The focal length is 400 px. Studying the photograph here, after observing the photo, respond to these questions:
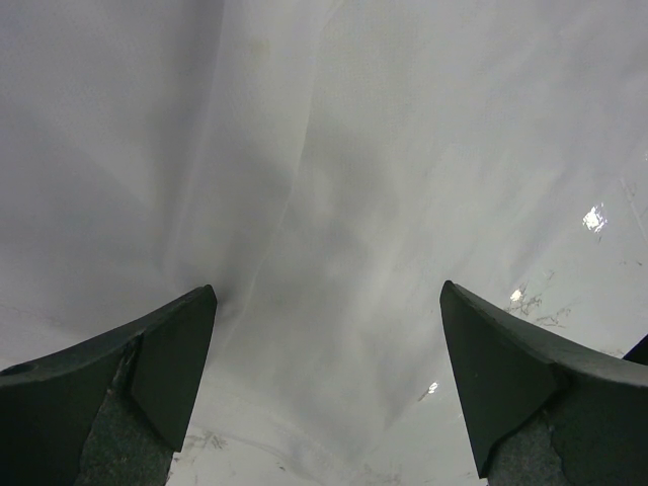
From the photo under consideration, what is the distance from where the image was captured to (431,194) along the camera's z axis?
18.5 cm

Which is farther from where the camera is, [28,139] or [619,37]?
[619,37]

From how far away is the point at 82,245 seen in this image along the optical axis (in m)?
0.143

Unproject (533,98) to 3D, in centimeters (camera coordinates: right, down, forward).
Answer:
(9.4, -6.7, 18.2)

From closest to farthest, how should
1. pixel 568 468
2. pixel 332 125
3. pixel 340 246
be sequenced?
pixel 568 468
pixel 332 125
pixel 340 246

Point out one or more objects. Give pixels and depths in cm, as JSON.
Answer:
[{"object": "counter", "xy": [582, 295], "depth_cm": 25.4}, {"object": "white t-shirt", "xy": [335, 203], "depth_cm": 17.0}]

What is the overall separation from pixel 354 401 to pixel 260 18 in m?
0.192

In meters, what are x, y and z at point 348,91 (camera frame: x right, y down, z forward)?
(0.007, -0.059, 0.153)

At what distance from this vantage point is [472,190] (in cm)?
19.1

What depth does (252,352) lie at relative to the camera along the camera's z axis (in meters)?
0.187

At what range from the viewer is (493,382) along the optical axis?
4.02 inches

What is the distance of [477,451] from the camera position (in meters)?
0.114

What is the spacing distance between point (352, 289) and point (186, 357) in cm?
9.0

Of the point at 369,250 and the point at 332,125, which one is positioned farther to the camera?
the point at 369,250

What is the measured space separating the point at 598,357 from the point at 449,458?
238 millimetres

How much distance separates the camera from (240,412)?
199 mm

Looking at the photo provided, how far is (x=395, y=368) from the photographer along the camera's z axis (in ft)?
0.732

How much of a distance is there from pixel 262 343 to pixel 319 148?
94 millimetres
